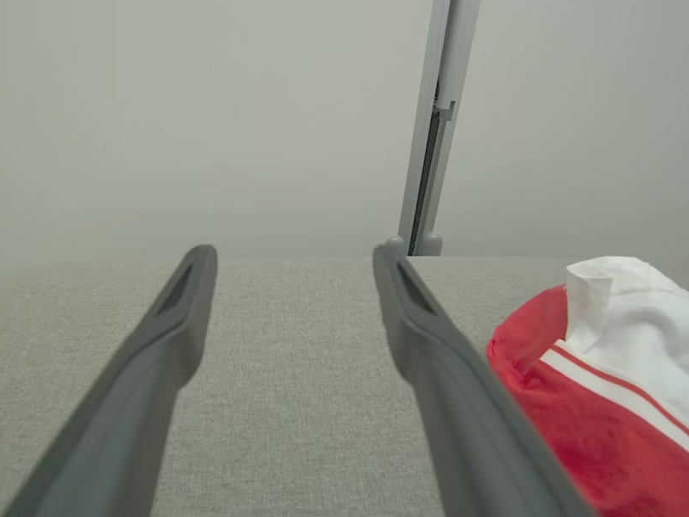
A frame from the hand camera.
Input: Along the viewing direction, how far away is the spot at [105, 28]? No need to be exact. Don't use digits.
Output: five hundred sixty-nine millimetres
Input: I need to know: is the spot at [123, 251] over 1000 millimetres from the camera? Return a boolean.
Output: false
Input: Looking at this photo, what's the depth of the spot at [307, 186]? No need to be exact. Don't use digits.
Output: seven hundred fifty-six millimetres
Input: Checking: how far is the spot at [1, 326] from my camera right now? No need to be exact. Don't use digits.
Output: three hundred forty-two millimetres
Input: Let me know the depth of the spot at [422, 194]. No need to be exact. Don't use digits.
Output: eight hundred forty-seven millimetres
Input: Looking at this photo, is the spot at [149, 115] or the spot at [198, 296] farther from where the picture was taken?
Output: the spot at [149, 115]
